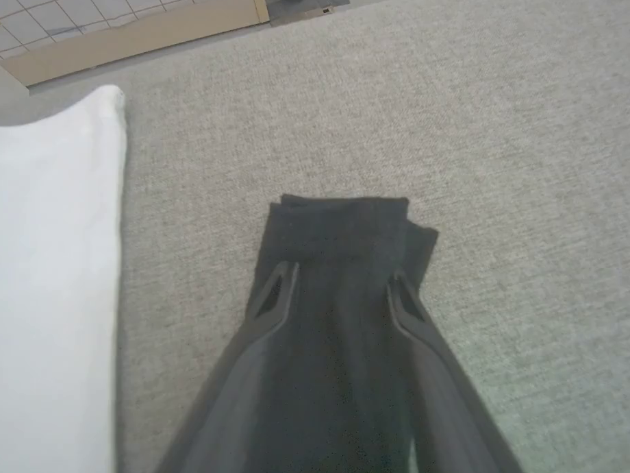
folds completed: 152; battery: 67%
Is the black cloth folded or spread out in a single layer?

Folded

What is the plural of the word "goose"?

Geese

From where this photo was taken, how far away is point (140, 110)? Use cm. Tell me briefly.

14.4 centimeters.

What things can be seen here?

There is a black cloth, a white cloth, a grey fabric-like surface, two gripper fingers, and a light-coloured edge with a grid of lines behind it.

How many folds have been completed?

152 folds have been completed.

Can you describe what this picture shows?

A gripper's two dark fingers reach over a piece of black cloth on a grey woven surface, with white fabric lying to the left.

